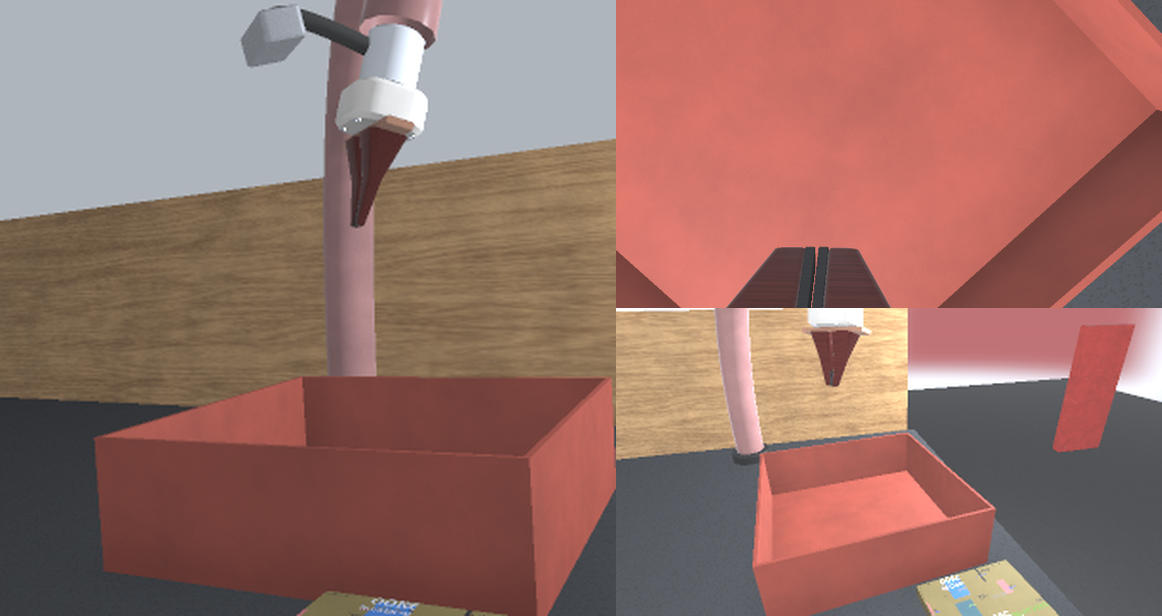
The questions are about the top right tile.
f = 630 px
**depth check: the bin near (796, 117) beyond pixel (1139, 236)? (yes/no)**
Yes

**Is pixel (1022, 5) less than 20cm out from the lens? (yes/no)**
No

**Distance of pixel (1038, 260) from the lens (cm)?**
~32.4cm

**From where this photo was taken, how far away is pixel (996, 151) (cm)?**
~35.4cm

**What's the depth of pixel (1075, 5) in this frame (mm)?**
~310mm

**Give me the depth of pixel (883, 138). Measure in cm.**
~35.2cm

